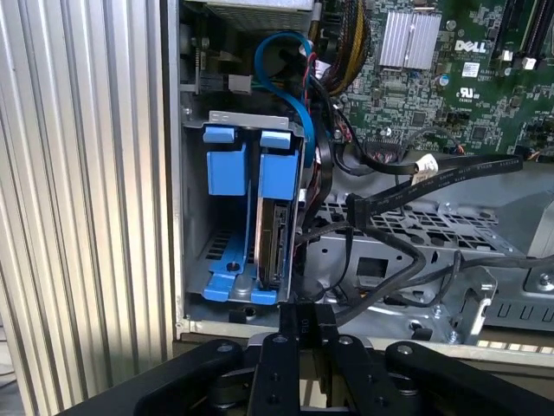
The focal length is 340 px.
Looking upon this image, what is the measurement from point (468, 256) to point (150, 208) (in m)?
0.314

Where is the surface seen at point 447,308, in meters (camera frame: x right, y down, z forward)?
(0.134, 0.076, 0.267)

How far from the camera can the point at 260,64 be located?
9.42 inches

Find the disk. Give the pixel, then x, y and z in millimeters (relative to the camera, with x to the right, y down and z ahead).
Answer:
(275, 232), at (-1, 13, 219)

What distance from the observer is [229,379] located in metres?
0.101

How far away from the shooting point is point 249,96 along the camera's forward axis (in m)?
0.243

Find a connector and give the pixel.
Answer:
(356, 211)

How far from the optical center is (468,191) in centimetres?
34.6

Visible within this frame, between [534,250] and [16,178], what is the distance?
0.508 metres

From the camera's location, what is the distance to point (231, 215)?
348 mm

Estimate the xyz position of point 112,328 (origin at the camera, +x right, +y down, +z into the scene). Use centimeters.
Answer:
(-21.4, 15.0, 43.9)

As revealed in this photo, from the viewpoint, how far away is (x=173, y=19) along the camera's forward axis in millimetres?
161

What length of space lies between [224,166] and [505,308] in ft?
0.863

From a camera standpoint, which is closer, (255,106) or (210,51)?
(210,51)

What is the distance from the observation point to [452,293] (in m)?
0.262

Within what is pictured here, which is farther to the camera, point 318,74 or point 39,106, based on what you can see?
point 39,106

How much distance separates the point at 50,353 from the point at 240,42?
18.74 inches

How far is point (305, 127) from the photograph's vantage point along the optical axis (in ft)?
0.754

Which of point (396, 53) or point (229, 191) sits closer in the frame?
point (229, 191)
